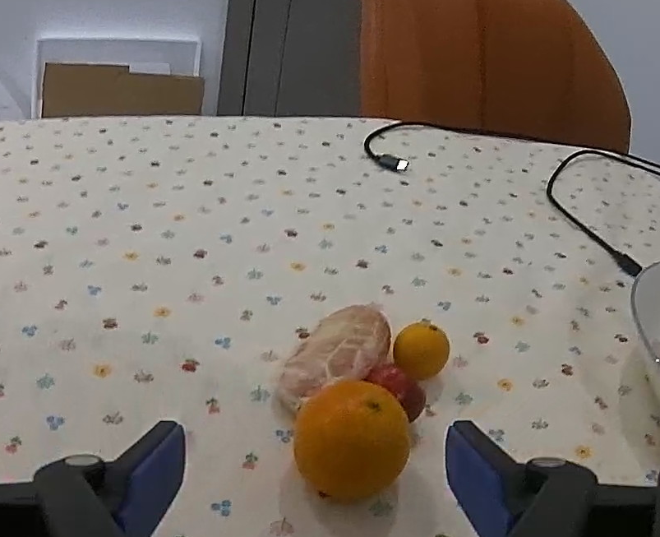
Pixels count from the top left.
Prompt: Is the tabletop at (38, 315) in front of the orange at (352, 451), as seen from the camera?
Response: No

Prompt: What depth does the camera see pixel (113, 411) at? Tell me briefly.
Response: About 221 mm.

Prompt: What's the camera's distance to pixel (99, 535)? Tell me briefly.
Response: Roughly 73 mm.

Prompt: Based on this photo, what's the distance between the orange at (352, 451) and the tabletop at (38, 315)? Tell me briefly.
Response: 161 mm or so.

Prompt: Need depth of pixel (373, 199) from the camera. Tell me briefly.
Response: About 406 mm from the camera.

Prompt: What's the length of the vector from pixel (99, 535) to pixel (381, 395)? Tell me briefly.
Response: Close to 141 mm.

